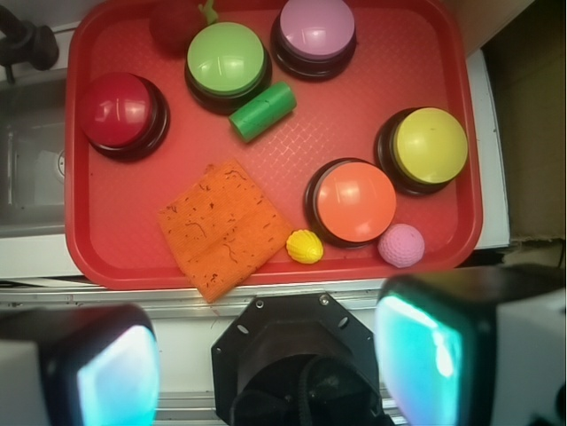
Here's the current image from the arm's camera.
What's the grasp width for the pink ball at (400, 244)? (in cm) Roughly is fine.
About 4 cm
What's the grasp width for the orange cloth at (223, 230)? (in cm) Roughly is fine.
About 10 cm
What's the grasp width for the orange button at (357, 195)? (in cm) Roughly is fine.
About 7 cm
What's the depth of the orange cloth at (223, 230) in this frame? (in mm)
About 267 mm
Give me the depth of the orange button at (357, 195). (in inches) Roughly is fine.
About 10 in
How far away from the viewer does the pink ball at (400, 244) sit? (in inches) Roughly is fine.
About 10 in
